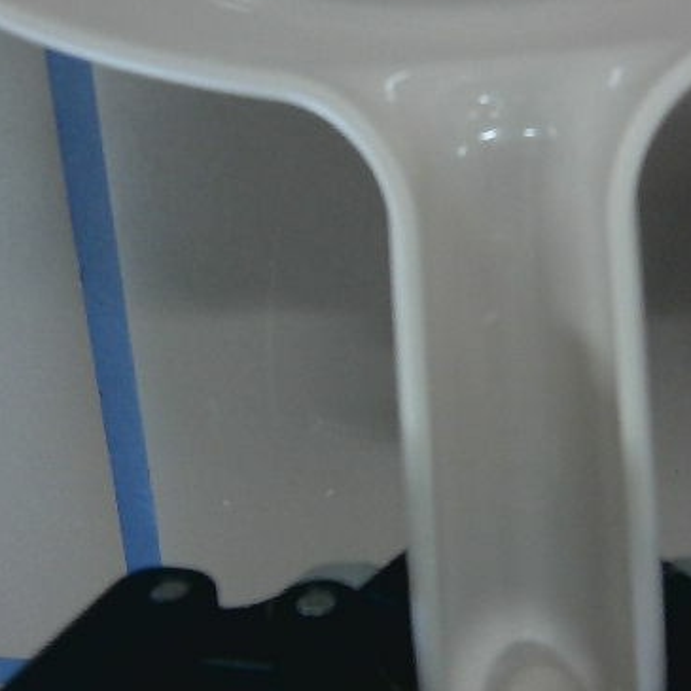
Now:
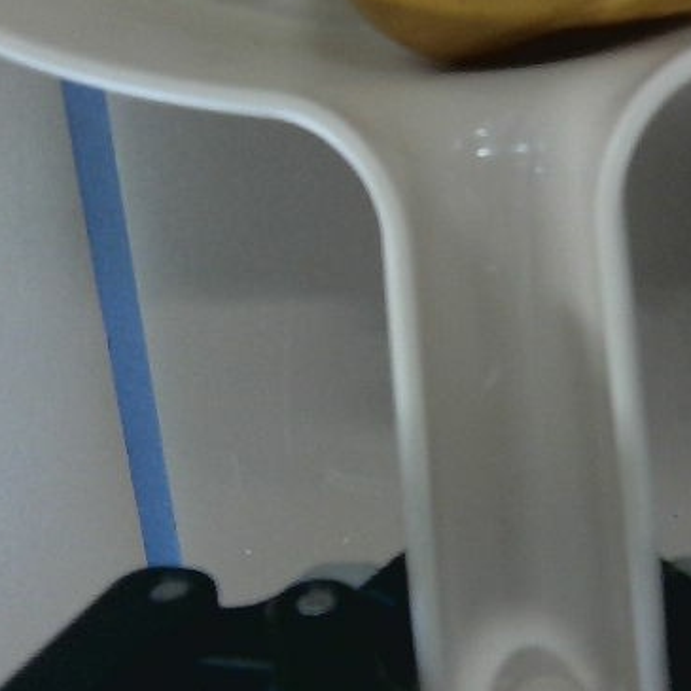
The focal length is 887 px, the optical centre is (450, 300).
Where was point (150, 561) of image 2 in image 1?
[123, 520]
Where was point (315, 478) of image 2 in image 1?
[301, 432]
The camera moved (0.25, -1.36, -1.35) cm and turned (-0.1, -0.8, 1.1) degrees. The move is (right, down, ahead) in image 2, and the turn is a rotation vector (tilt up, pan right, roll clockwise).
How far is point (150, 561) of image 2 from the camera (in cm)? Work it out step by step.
Match in image 1: (123, 520)
Lens distortion: small
Without the rotation = (123, 520) rotated by (0.1, 0.8, -1.1) degrees = (141, 523)
Parallax in y = 523 - 561 = -38 px
Pixels from centre = 523 - 300 = 223 px
Depth = (focal length * move down - pixels from centre * move ahead) / parallax = (887 * (-1.36) - 223 * (-1.35)) / (-38) = (-1206.32 - (-301.05)) / (-38) = -905.27 / (-38) = 23.8 cm
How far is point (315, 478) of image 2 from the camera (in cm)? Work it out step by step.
Match in image 1: (301, 432)
Lens distortion: small
Without the rotation = (301, 432) rotated by (0.1, 0.8, -1.1) degrees = (316, 433)
Parallax in y = 433 - 478 = -45 px
Pixels from centre = 433 - 300 = 133 px
Depth = (focal length * move down - pixels from centre * move ahead) / parallax = (887 * (-1.36) - 133 * (-1.35)) / (-45) = (-1206.32 - (-179.55)) / (-45) = -1026.77 / (-45) = 22.8 cm
